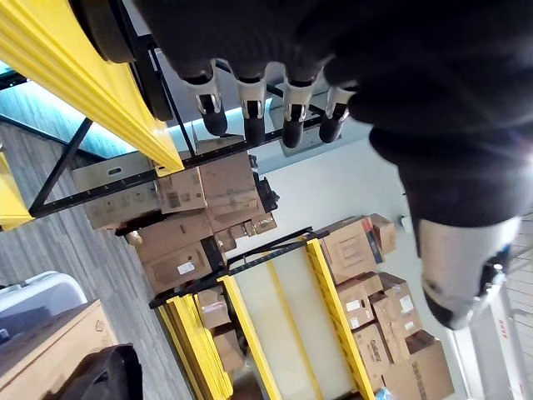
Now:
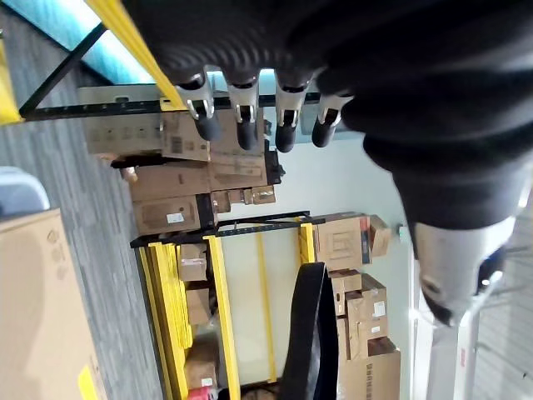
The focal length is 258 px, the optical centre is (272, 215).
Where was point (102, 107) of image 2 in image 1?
[105, 188]
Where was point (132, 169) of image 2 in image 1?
[135, 232]
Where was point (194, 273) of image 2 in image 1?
[217, 318]
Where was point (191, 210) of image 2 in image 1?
[200, 256]
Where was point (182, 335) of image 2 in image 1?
[221, 385]
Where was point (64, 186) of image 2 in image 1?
[78, 267]
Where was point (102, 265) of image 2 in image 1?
[128, 334]
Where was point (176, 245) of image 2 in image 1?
[193, 294]
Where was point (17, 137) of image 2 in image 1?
[28, 233]
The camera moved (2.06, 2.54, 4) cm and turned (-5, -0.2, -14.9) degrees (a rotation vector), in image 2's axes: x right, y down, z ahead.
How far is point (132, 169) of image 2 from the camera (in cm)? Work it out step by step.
Same point in image 1: (135, 232)
Lens distortion: small
With the camera's turn undone = (135, 232) rotated by (5, 0.2, 14.9) degrees = (139, 174)
Shift in x = 139 - 132 = 7 px, too small to triangulate
Depth ~ 147.5 cm
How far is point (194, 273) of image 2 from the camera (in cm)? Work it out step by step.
Same point in image 1: (217, 318)
Lens distortion: small
With the camera's turn undone = (217, 318) rotated by (5, 0.2, 14.9) degrees = (198, 276)
Shift in x = 198 - 194 = 4 px, too small to triangulate
Depth ~ 170.1 cm
